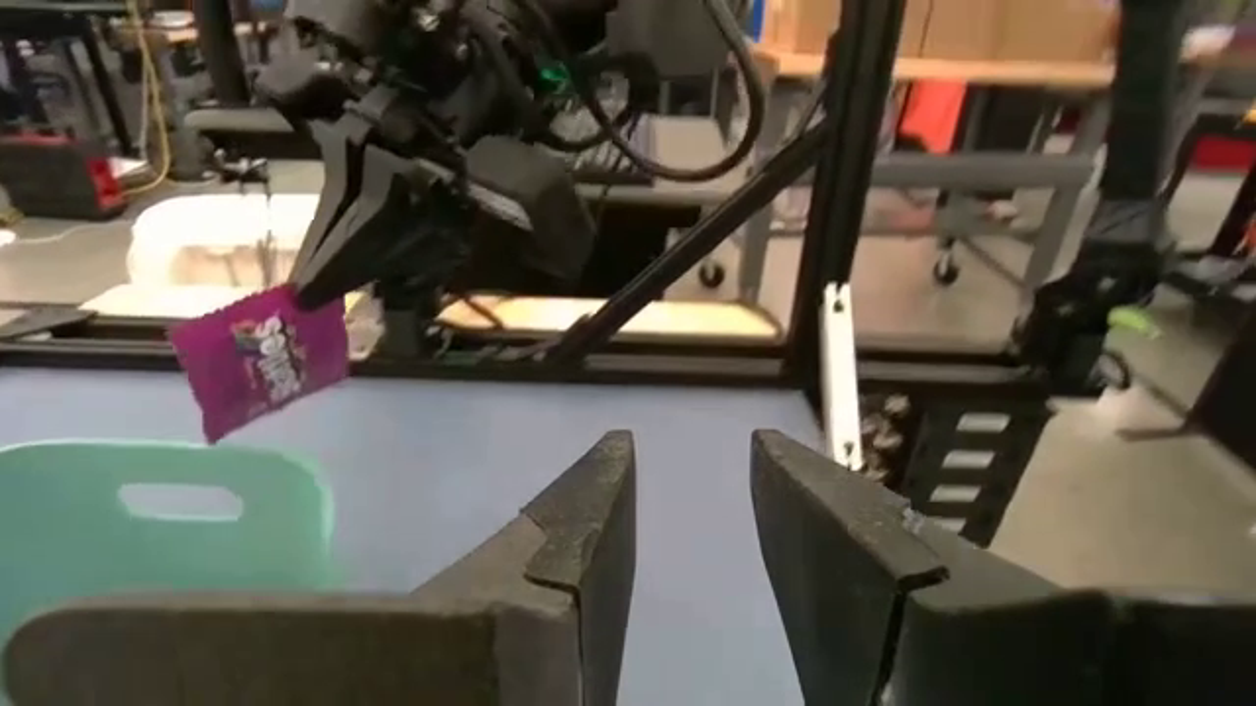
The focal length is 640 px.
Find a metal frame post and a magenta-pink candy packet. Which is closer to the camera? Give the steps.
Metal frame post: at (844, 236), depth ≈ 51.8 cm
Magenta-pink candy packet: at (261, 363), depth ≈ 27.6 cm
Depths: 27.6 < 51.8
Closer to the camera: magenta-pink candy packet
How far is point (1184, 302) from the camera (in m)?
2.969
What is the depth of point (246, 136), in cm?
89.7
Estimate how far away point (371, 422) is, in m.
0.521
